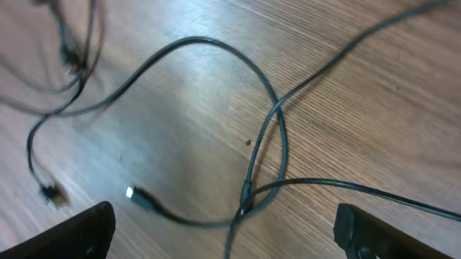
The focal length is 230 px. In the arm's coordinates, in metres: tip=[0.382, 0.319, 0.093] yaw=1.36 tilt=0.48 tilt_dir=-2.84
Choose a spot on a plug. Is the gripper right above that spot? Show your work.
Plug: at (137, 196)
Going straight down, the gripper lands at: (259, 169)
Error right in the picture: about -0.116 m
Error up in the picture: about -0.033 m
Picture right, in the arm's axes = (cos(yaw), sin(yaw)) = (cos(1.36), sin(1.36)) = (0.209, 0.978)
Picture up, in the arm's axes = (-sin(yaw), cos(yaw)) = (-0.978, 0.209)
Move = error right * picture right + error up * picture up = -0.116 * (0.209, 0.978) + (-0.033) * (-0.978, 0.209) = (0.008, -0.120) m
Goal = tip + move = (0.382, 0.319) + (0.008, -0.120) = (0.390, 0.199) m
Length of the move = sqrt(0.008^2 + (-0.120)^2) = 0.120 m
Lined up (within 0.02 m)? 0.120 >= 0.02, so no
